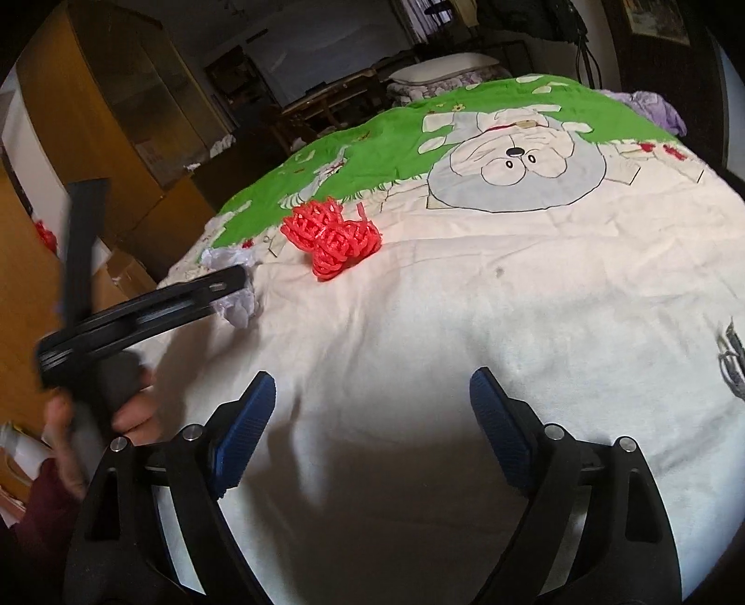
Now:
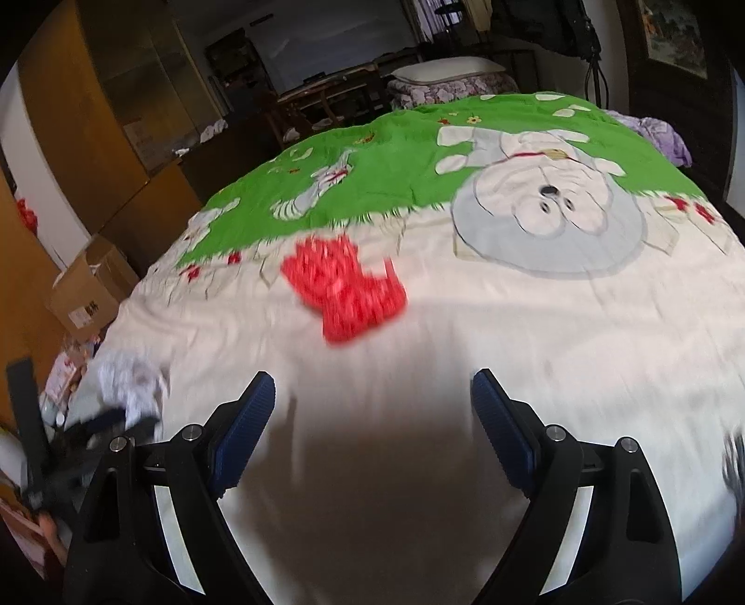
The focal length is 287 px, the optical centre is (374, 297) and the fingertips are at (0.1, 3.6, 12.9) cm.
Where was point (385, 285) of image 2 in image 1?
[361, 226]
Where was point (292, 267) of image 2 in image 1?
[288, 225]
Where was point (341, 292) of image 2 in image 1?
[325, 233]
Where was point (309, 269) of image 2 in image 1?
[302, 222]
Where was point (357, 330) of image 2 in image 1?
[338, 260]
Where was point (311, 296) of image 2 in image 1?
[304, 243]
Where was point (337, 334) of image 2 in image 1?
[323, 265]
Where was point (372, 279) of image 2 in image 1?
[351, 223]
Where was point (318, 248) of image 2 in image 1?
[309, 208]
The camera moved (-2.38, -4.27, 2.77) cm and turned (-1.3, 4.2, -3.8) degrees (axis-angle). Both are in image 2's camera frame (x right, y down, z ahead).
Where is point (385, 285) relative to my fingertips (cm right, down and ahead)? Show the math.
Match in image 1: (361, 226)
Lens distortion: small
Without the rotation = (361, 226) rotated by (1.3, -4.2, 3.8) degrees = (345, 217)
Parallax in y = 217 - 285 = -68 px
Pixels from centre = 217 - 297 = -80 px
Depth = (focal length * move down - pixels from centre * move ahead) / parallax = (287 * (-4.27) - (-80) * 2.77) / (-68) = (-1225.49 - (-221.6)) / (-68) = -1003.89 / (-68) = 14.8 cm
Right of the camera = (x - centre x) * depth / focal length = (385 - 374) * 14.8 / 287 = 0.6 cm
Down from the camera = (y - centre y) * depth / focal length = (285 - 297) * 14.8 / 287 = -0.6 cm
Offset = (right, down, depth) - fingertips = (0.6, -0.6, 14.8) - (0.1, 3.6, 12.9) = (0.5, -4.2, 1.9) cm
Would closing now pinch that exact spot? no
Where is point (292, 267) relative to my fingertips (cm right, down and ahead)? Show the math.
Match in image 1: (288, 225)
Lens distortion: too large to triangulate
Estimated depth ~ 16.4 cm
Right of the camera = (x - centre x) * depth / focal length = (292 - 374) * 16.4 / 287 = -4.7 cm
Down from the camera = (y - centre y) * depth / focal length = (267 - 297) * 16.4 / 287 = -1.7 cm
Offset = (right, down, depth) - fingertips = (-4.7, -1.7, 16.4) - (0.1, 3.6, 12.9) = (-4.8, -5.3, 3.5) cm
Would closing now pinch that exact spot? no
